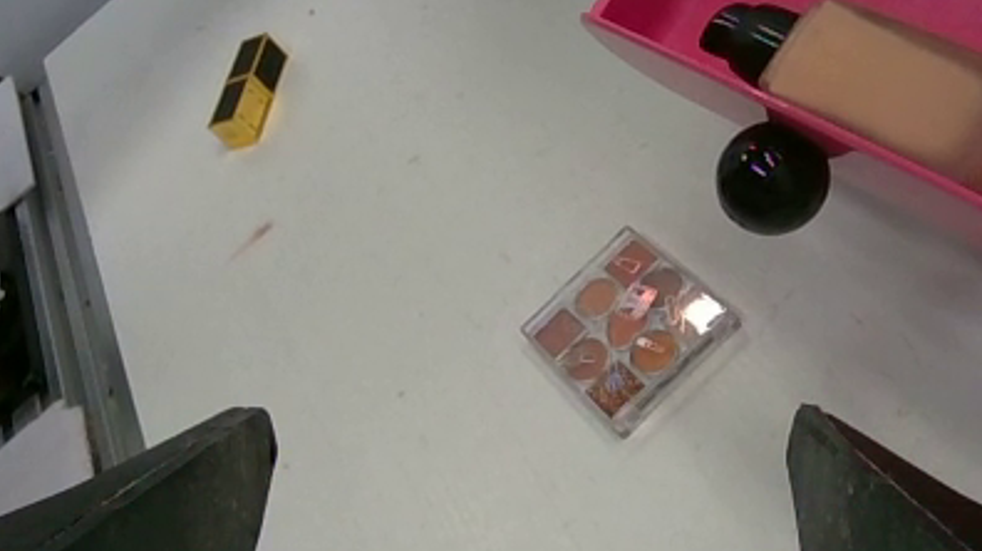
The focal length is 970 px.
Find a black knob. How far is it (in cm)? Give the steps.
Pixel: (772, 174)
Edges: (722, 156), (819, 204)
Apparent size = √((819 - 722)² + (204 - 156)²) = 108 px
Actual size ≈ 2.9 cm
Depth = focal length · actual size / apparent size = 970 · 2.9 / 108 = 26.0 cm
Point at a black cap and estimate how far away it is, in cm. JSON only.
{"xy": [745, 35], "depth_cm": 27.6}
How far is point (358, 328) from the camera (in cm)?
47.7
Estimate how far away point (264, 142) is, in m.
0.601
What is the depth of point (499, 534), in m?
0.381
